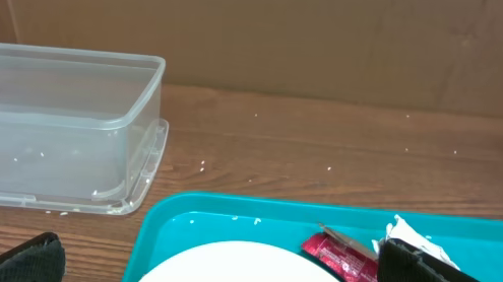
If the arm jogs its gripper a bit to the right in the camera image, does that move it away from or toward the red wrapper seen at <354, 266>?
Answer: Toward
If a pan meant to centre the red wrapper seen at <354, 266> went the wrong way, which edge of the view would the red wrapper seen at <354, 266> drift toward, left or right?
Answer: Right
